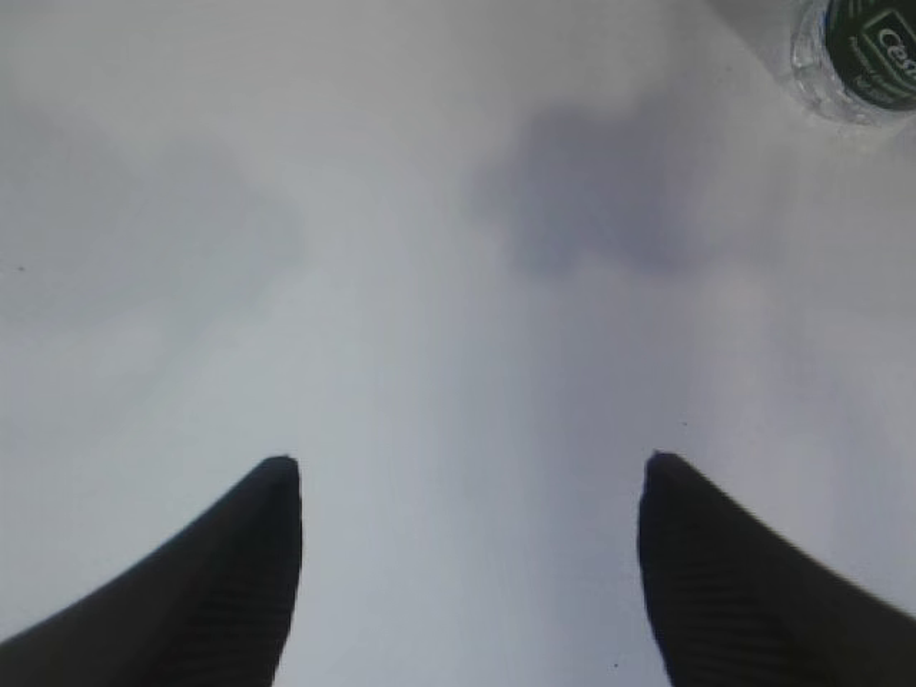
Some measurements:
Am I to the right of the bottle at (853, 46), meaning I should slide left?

Nope

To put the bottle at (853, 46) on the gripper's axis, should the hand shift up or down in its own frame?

Up

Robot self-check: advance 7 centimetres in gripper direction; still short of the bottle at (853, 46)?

Yep

